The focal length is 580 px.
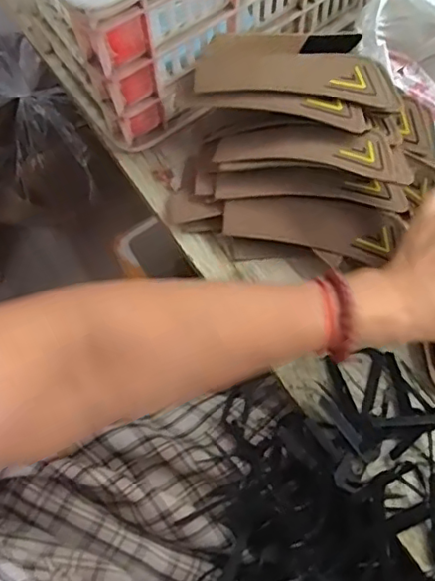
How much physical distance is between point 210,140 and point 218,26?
0.315 ft

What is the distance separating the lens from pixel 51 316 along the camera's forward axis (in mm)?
311

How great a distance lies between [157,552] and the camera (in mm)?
439

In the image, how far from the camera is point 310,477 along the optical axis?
432 mm

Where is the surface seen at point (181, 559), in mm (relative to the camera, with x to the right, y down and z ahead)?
(-22, 185, 445)

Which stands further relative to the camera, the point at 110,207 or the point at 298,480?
the point at 110,207

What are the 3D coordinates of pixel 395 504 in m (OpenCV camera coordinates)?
(0.128, 0.149, 0.426)

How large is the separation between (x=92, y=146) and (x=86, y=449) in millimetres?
560

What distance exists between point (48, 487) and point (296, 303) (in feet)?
0.733

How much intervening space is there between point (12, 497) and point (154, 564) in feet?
0.358

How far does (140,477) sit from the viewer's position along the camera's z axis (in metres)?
0.459

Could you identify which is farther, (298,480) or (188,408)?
(188,408)

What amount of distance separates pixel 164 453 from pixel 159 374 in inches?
5.06

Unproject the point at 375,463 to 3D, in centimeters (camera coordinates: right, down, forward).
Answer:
(11.7, 12.3, 43.5)

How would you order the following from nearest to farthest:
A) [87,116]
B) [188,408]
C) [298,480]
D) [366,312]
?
1. [366,312]
2. [298,480]
3. [188,408]
4. [87,116]

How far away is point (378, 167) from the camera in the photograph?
41.4 cm

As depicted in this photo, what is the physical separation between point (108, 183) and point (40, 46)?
0.368m

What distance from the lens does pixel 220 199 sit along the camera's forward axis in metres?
0.483

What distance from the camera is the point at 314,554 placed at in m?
0.435

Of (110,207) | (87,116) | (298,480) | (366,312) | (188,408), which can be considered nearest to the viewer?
(366,312)

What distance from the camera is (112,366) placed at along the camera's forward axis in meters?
0.324

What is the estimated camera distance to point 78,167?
913mm
